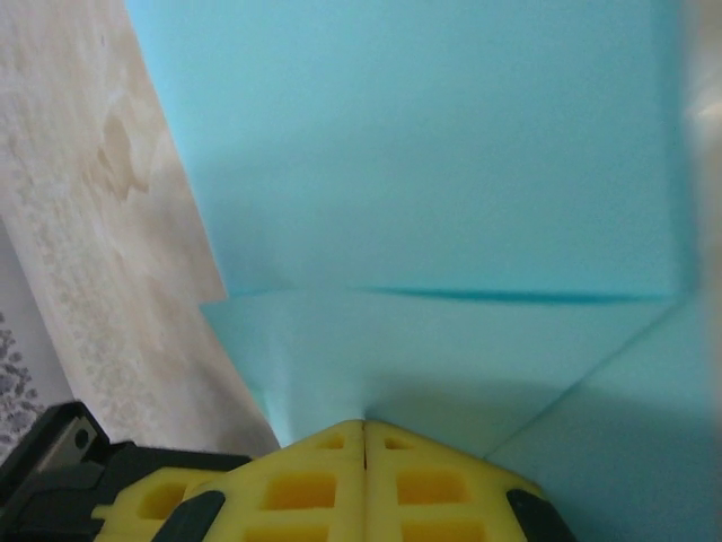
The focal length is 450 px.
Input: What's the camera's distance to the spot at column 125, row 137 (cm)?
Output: Somewhere near 14.2 centimeters.
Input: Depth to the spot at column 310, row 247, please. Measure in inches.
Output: It's roughly 3.5 inches from the lens.
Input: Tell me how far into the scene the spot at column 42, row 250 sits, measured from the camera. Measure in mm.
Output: The spot at column 42, row 250 sits about 372 millimeters away.
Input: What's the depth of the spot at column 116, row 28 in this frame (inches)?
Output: It's 4.7 inches away.
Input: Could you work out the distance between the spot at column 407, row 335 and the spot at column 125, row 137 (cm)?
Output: That's roughly 12.0 centimeters.
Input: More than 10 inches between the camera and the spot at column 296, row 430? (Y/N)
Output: N.
